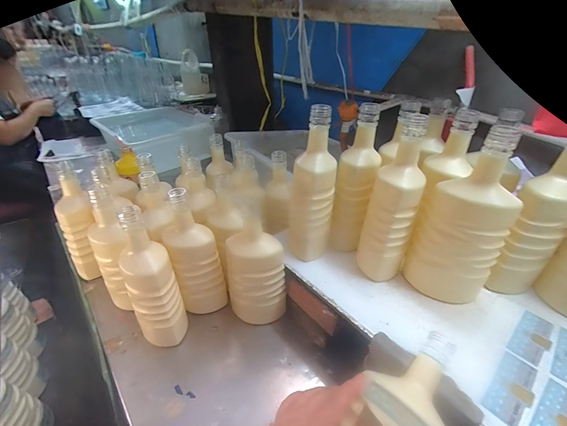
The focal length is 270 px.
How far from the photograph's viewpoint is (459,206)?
0.36 m

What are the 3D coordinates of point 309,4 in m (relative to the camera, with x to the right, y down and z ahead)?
(0.055, -0.436, 0.572)

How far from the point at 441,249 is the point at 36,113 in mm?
1351

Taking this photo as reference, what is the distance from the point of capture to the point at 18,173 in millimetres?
1134

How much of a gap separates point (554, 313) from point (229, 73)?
3.631 ft

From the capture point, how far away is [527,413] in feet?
0.96

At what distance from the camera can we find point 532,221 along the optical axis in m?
0.37

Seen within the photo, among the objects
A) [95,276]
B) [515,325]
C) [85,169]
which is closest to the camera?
[515,325]

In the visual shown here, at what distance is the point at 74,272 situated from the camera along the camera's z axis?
1.884 feet

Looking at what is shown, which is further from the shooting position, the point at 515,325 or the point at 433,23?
the point at 433,23

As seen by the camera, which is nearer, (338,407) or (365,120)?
(338,407)

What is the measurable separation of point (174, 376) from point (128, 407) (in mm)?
68

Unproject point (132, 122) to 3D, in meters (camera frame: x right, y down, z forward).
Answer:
(-0.601, -0.362, 1.088)

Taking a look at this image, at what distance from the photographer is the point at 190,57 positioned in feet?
4.02

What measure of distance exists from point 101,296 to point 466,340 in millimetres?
645

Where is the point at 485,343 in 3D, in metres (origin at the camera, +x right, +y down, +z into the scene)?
(0.266, 0.173, 0.360)

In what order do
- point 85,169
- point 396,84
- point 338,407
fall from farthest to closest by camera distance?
point 85,169, point 396,84, point 338,407

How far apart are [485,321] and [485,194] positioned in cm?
18.8

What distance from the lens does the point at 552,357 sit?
1.139 feet

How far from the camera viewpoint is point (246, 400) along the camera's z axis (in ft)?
1.35

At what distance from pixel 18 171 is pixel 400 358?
152.3cm

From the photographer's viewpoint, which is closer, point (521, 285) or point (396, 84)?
point (521, 285)

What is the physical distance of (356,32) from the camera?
0.75 m
